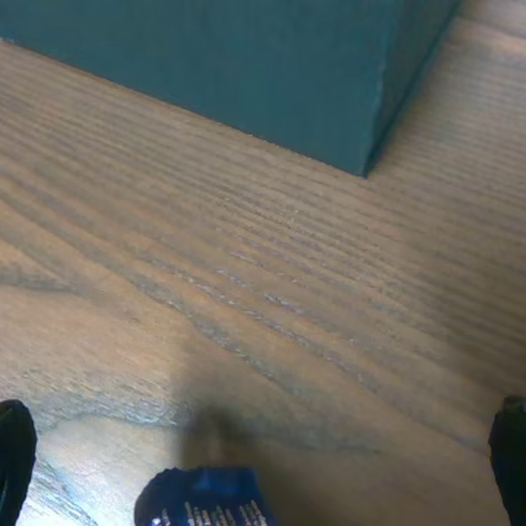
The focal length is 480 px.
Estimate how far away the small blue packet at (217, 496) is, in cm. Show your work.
Real size ≈ 3.1 cm
Edge pixels: (139, 496), (260, 496)
Size in the image = 260 - 139 = 121 px
Depth = focal length × real size / size in the image = 480 × 3.1 / 121 = 12.3 cm
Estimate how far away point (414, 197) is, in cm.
18.0
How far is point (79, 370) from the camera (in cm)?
15.7
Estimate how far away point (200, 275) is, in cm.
17.0
